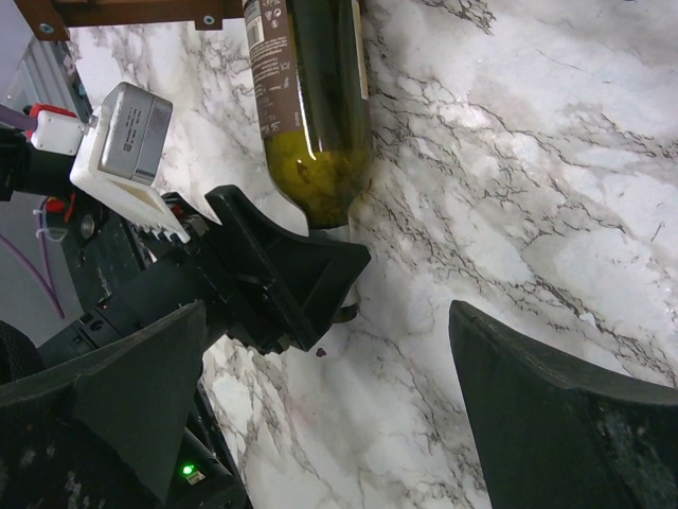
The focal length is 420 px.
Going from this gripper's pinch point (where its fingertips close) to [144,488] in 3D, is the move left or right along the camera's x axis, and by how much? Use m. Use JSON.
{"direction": "left", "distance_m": 0.044}

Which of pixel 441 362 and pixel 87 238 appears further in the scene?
pixel 87 238

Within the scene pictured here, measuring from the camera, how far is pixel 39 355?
179mm

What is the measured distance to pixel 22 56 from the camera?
0.670 meters

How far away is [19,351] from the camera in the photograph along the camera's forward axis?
0.530 feet

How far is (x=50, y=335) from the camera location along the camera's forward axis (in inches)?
22.48

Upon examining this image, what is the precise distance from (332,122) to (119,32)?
17.32 inches

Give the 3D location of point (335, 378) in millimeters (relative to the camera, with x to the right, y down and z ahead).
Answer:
(-5, 93, 321)

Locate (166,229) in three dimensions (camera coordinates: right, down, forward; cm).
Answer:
(-8.8, -1.4, 20.8)

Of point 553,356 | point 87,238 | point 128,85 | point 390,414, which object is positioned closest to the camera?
point 553,356

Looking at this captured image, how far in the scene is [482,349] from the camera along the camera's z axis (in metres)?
0.112

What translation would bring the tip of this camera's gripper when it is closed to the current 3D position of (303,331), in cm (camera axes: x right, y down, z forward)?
(-1.6, 2.1, 8.0)

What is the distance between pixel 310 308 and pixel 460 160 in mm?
139

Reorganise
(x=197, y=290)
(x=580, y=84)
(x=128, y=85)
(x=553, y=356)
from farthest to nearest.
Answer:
1. (x=580, y=84)
2. (x=197, y=290)
3. (x=128, y=85)
4. (x=553, y=356)

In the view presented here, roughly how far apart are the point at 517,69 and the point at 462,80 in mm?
35

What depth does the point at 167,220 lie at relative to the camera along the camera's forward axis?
0.198 m

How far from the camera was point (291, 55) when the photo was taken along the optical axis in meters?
0.240

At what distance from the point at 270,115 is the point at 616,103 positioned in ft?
0.654

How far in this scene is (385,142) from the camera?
0.309 metres

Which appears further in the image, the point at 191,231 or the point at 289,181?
the point at 289,181

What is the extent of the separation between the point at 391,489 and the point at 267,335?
154 mm

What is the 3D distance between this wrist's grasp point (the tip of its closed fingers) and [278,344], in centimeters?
9.3

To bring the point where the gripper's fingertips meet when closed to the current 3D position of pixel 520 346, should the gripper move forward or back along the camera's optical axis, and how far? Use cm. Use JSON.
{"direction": "back", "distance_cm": 5.1}

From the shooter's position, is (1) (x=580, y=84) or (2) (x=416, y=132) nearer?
(1) (x=580, y=84)

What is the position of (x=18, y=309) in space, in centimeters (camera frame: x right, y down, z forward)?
(-49.4, 7.9, 62.6)

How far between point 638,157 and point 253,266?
217mm

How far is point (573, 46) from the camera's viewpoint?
0.244 m
